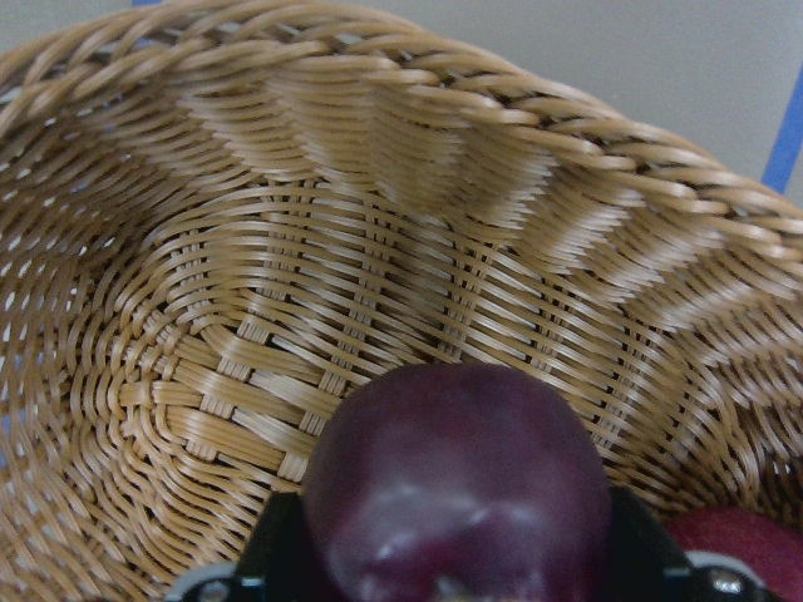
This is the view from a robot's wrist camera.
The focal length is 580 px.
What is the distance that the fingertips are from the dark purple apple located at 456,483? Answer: 3.4 centimeters
